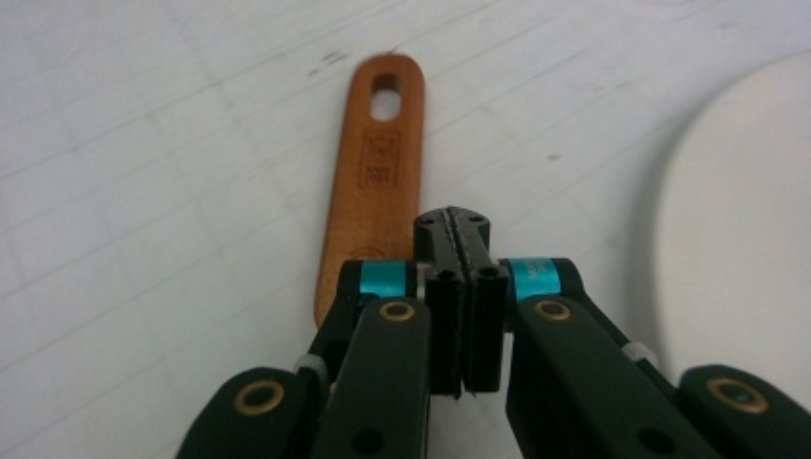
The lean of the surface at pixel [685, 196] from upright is 61°.
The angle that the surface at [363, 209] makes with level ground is 2°.
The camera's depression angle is 65°.
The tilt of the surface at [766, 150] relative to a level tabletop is 1°.
